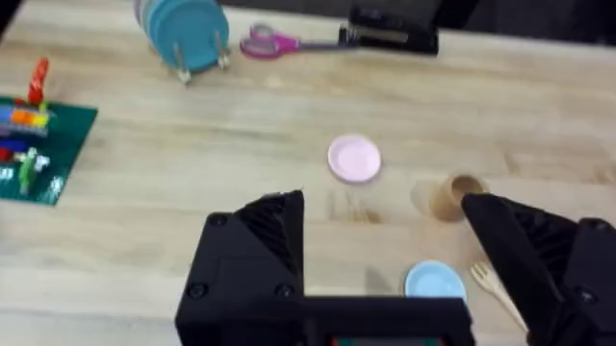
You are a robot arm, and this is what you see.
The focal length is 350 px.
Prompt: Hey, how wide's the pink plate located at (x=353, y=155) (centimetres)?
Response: 7.9 centimetres

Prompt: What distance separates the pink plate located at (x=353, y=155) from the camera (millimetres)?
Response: 529 millimetres

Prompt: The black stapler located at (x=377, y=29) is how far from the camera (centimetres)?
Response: 60.6 centimetres

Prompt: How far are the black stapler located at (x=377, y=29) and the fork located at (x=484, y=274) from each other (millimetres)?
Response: 425 millimetres

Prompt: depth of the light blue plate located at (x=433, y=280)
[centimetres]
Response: 45.8 centimetres

